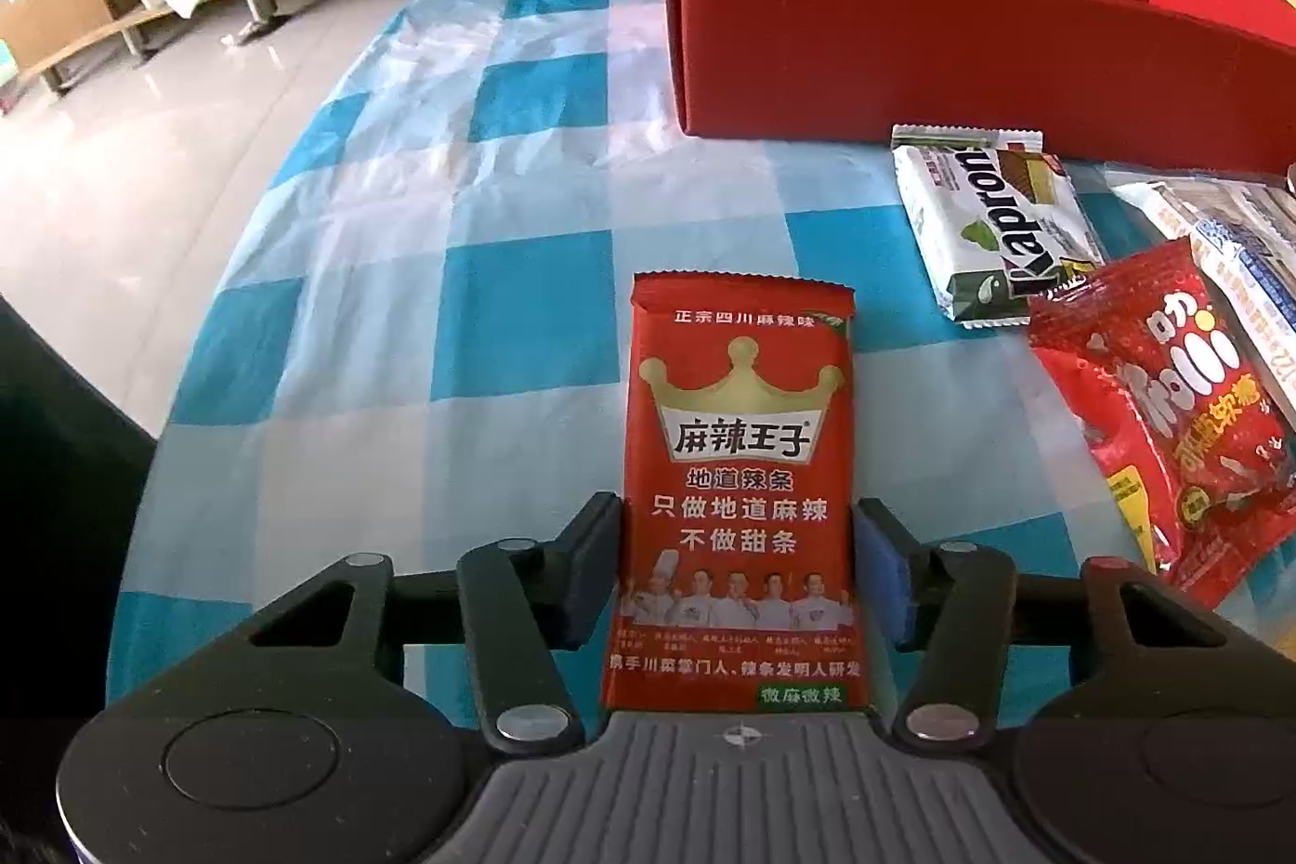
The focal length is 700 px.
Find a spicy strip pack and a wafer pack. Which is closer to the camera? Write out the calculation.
Spicy strip pack: pixel (740, 501), depth ≈ 15.0 cm
Wafer pack: pixel (1000, 221), depth ≈ 19.9 cm
Comparison: 15.0 < 19.9
Answer: spicy strip pack
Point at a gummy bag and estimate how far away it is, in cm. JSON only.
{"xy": [1171, 417], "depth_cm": 16.4}
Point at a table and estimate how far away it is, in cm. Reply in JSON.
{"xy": [521, 214], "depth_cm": 21.9}
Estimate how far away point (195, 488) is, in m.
0.160
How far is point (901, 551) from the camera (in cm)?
11.6
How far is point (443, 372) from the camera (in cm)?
18.5
